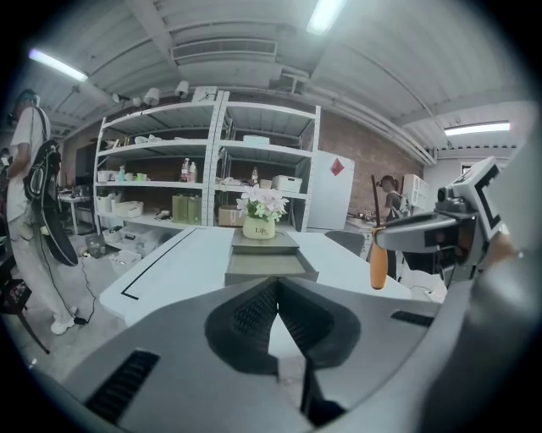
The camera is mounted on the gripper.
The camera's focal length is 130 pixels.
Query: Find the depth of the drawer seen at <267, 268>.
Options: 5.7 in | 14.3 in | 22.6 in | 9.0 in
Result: 14.3 in
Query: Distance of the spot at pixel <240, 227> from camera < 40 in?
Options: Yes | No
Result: No
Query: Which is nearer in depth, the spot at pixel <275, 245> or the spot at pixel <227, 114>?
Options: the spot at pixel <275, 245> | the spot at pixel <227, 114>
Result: the spot at pixel <275, 245>
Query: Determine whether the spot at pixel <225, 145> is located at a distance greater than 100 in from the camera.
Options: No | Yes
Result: No
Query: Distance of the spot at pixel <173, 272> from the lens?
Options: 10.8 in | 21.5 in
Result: 10.8 in
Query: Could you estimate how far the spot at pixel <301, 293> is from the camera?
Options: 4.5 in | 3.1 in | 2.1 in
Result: 3.1 in
